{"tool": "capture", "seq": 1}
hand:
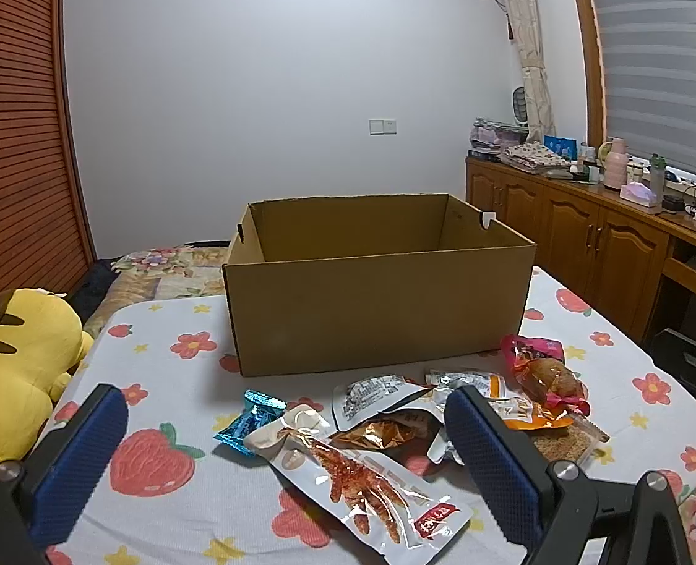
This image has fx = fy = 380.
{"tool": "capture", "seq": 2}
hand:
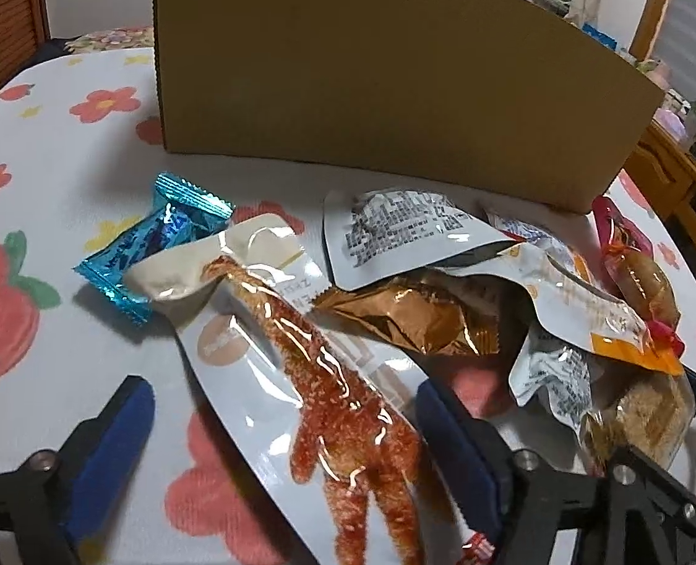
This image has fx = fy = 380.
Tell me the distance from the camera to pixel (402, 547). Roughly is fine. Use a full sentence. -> In this image, the depth of pixel (402, 547) is roughly 88 millimetres.
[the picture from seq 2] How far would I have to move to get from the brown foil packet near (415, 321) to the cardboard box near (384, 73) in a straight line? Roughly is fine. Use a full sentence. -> The distance from the brown foil packet near (415, 321) to the cardboard box near (384, 73) is 114 millimetres.
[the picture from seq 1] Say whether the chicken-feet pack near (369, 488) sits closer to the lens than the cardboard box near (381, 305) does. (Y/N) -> Y
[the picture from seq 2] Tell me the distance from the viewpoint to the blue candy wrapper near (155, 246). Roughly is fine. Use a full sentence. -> As far as I can tell, the blue candy wrapper near (155, 246) is 128 millimetres from the camera.
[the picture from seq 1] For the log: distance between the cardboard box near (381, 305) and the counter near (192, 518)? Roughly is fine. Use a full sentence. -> A straight line from the cardboard box near (381, 305) to the counter near (192, 518) would be 238 millimetres long.
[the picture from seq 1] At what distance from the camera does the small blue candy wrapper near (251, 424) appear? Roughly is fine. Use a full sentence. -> In camera coordinates, the small blue candy wrapper near (251, 424) has a depth of 287 millimetres.
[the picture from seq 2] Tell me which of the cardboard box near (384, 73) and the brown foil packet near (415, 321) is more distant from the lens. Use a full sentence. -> Seen from the camera, of the cardboard box near (384, 73) and the brown foil packet near (415, 321) the further one is the cardboard box.
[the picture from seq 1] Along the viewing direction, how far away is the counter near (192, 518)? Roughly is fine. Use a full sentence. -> The range from the camera to the counter near (192, 518) is 210 millimetres.
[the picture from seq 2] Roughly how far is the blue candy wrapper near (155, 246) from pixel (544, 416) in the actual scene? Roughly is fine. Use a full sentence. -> The actual distance between the blue candy wrapper near (155, 246) and pixel (544, 416) is close to 173 millimetres.
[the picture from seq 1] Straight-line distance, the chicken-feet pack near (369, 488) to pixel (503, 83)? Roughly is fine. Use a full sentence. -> The actual distance between the chicken-feet pack near (369, 488) and pixel (503, 83) is close to 2682 millimetres.
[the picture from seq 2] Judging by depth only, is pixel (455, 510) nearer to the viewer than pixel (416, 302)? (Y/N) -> Y
